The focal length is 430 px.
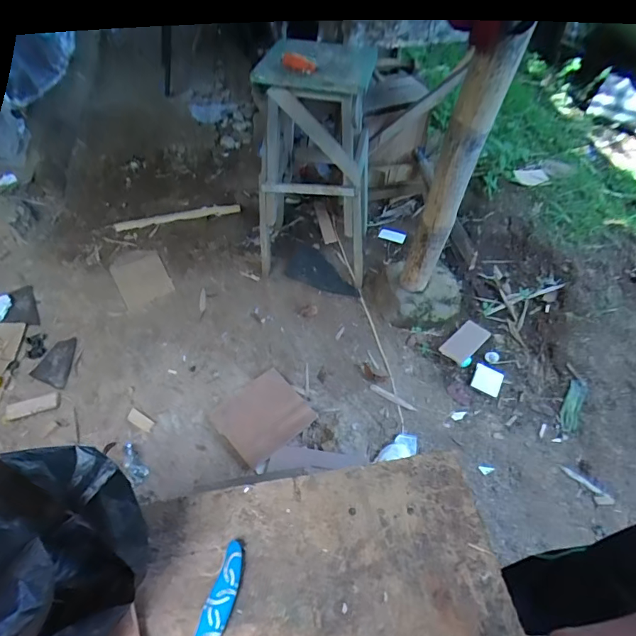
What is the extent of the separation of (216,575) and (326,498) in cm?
11.9

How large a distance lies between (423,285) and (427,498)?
1052 mm

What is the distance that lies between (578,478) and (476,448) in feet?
0.948

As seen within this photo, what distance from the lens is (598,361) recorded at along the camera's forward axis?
1415 mm

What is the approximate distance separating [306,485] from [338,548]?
0.208ft

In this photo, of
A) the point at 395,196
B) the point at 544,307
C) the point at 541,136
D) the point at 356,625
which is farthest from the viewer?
the point at 541,136

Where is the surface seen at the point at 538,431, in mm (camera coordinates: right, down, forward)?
(675, 347, 1306)

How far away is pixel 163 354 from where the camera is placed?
1.378 meters

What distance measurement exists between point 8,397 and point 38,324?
0.267 m

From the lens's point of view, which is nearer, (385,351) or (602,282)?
(385,351)

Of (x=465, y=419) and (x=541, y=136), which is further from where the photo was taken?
(x=541, y=136)

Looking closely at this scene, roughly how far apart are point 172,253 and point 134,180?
562 mm

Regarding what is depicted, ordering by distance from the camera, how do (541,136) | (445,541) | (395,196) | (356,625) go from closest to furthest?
1. (356,625)
2. (445,541)
3. (395,196)
4. (541,136)

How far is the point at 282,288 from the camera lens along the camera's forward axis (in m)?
1.558

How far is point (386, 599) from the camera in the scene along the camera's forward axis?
376 mm

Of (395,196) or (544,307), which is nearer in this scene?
(544,307)

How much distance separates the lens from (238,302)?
150.1 centimetres

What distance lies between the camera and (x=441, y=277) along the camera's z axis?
1457 mm

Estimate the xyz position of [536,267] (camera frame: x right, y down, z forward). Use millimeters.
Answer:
(850, -194, 1654)

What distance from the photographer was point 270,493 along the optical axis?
16.74 inches

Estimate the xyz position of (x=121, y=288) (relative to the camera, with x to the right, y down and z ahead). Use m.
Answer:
(-0.705, -0.105, 1.525)

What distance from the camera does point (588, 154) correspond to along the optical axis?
2.295m

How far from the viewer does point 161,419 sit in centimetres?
126.1
